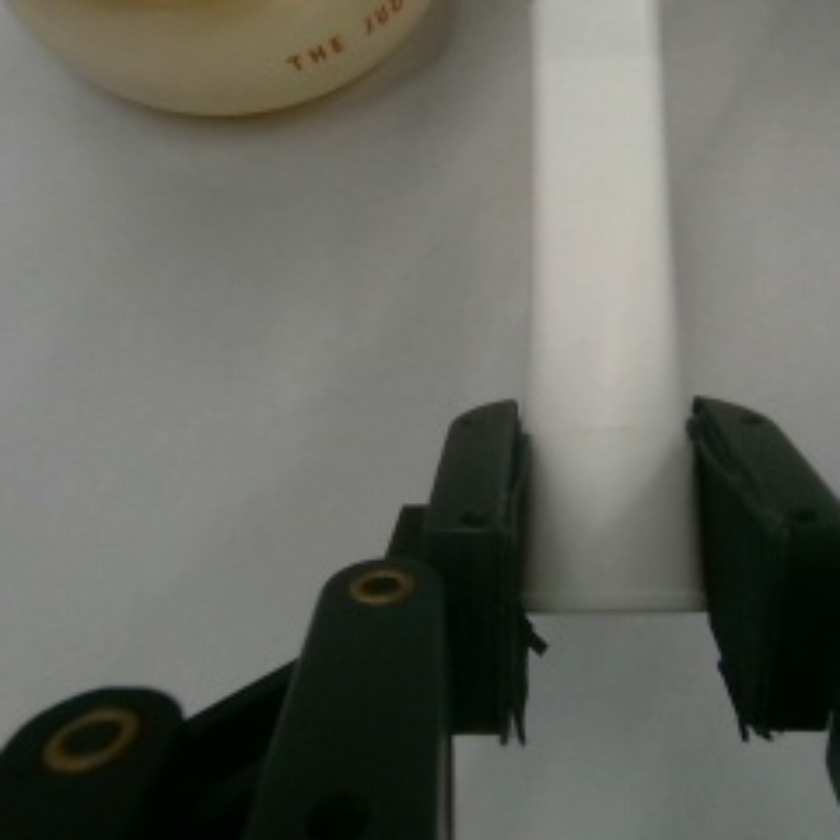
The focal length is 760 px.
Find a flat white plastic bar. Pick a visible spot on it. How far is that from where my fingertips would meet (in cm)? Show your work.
Where the fingertips would meet: at (594, 470), depth: about 11.4 cm
Flat white plastic bar: at (603, 316), depth: about 8.5 cm
Ahead = object depth - fingertip depth = 8.5 - 11.4 = -2.9 cm
Right of the fingertips: about -0.1 cm
Down from the fingertips: about -1.9 cm
Straight-line distance = sqrt(ahead^2 + right^2 + down^2) = sqrt((-2.9)^2 + (-0.1)^2 + (-1.9)^2) = 3.5 cm
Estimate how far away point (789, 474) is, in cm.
7.3
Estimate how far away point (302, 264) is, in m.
0.17
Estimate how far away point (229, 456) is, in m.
0.15
